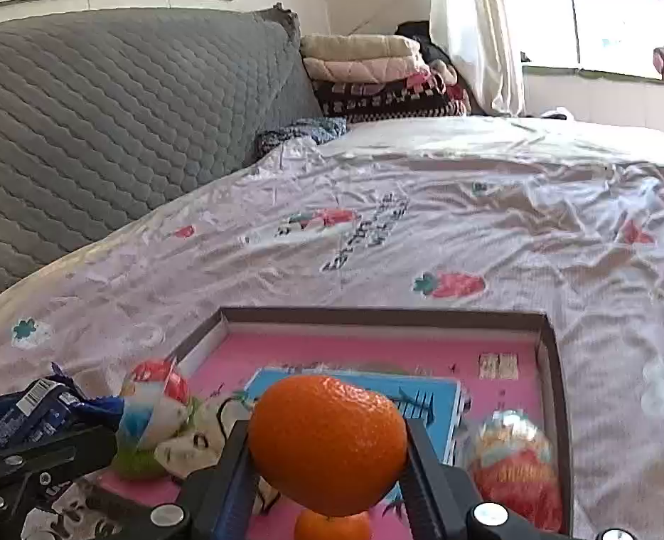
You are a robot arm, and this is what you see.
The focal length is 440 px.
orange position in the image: column 328, row 445
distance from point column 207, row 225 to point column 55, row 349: 13.7 inches
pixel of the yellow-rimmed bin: No yellow-rimmed bin in view
